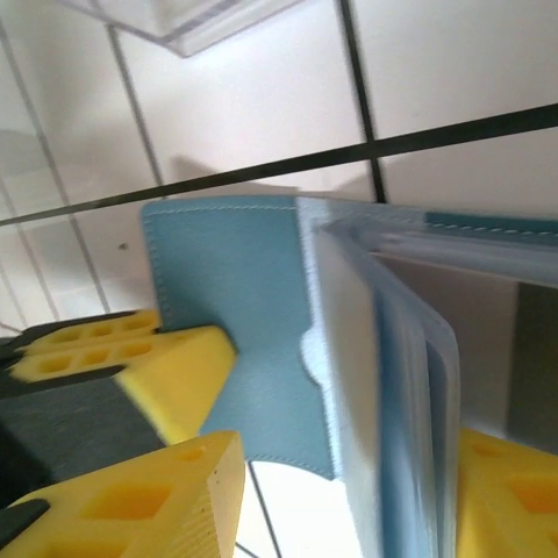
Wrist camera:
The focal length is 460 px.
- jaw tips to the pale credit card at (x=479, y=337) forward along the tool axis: 1.1 cm.
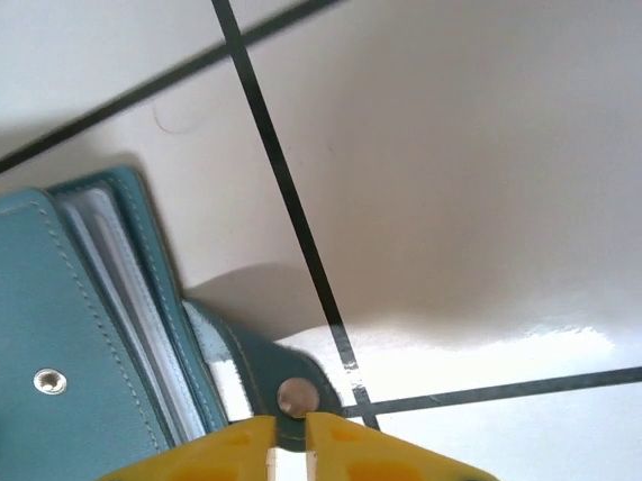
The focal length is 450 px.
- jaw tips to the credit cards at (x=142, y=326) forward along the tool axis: 3.8 cm.
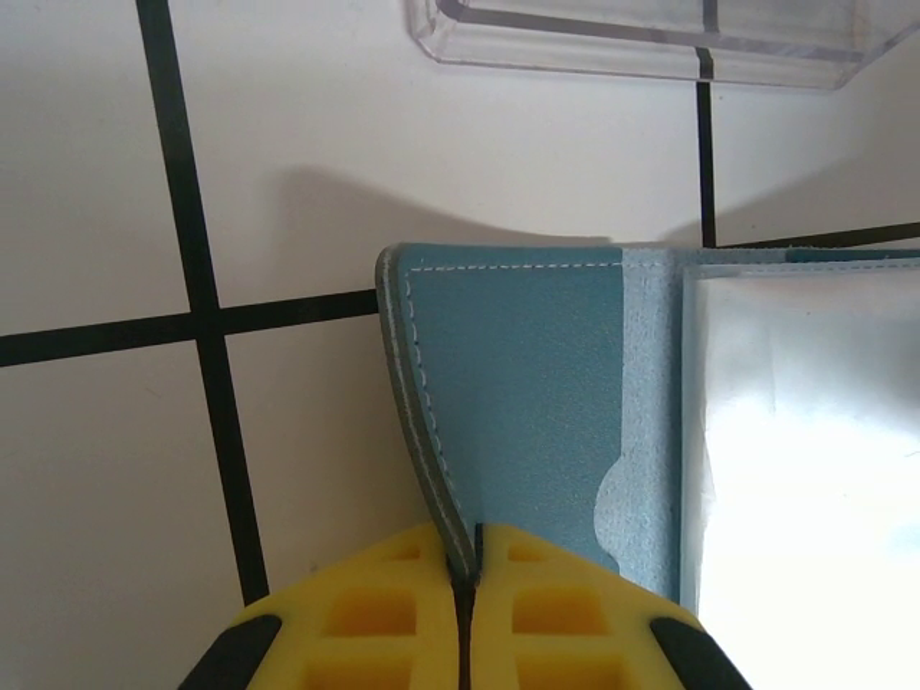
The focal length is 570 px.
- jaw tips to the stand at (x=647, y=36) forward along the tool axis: 5.2 cm.
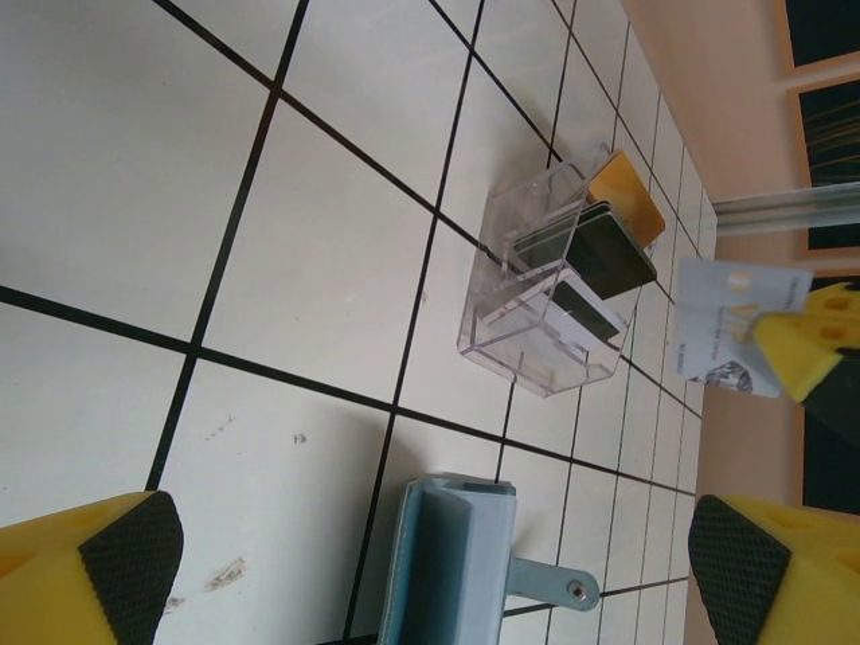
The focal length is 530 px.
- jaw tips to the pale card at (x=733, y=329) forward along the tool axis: 16.6 cm.
